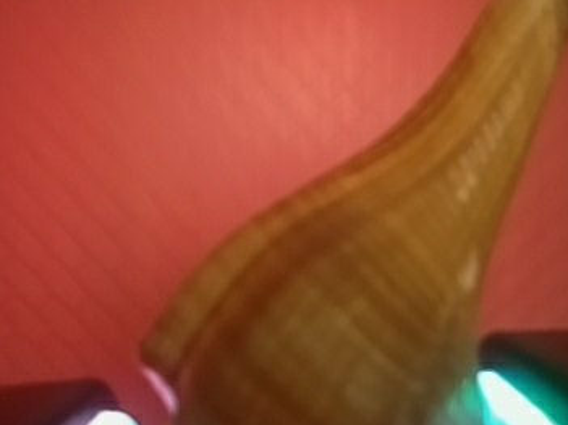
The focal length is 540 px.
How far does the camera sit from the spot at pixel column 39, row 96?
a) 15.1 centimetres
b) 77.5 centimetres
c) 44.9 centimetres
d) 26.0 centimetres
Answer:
a
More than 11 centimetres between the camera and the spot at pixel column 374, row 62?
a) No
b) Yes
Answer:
b
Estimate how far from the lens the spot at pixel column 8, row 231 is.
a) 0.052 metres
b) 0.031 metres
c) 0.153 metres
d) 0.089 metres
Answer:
c
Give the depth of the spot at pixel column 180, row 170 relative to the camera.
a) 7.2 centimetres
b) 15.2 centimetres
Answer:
b
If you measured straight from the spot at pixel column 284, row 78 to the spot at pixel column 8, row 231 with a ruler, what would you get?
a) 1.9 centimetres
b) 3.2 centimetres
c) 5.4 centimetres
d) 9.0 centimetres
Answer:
d
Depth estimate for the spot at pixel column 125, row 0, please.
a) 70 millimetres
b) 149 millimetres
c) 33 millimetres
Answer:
b
